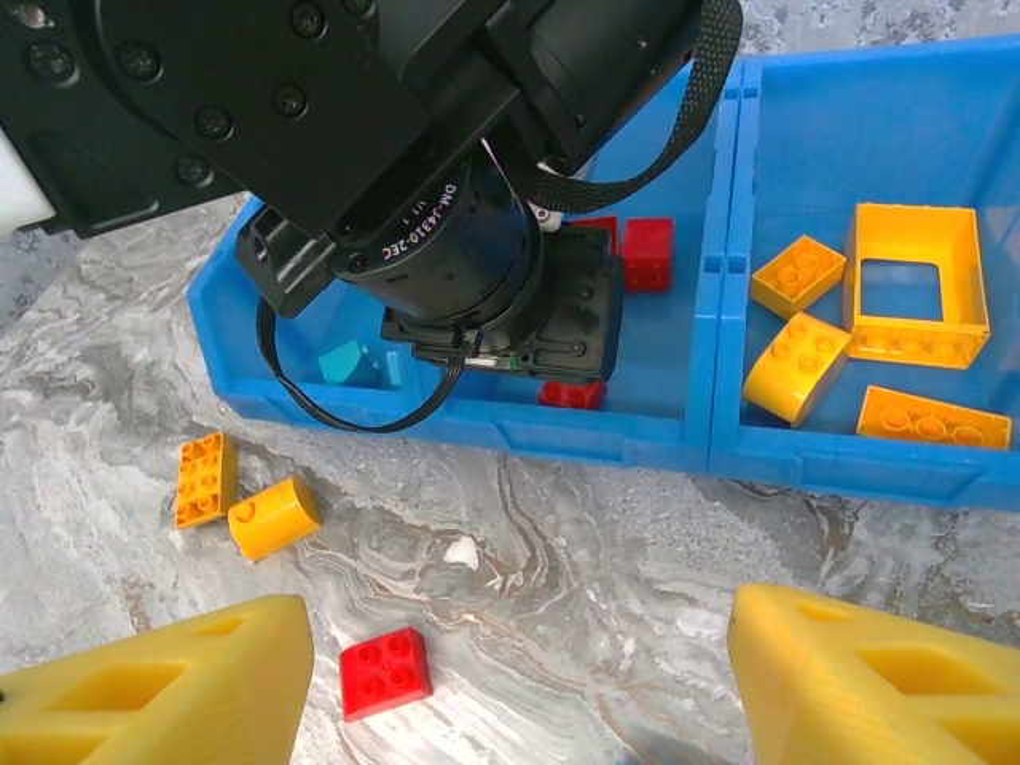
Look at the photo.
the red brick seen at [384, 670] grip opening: 0.045 m
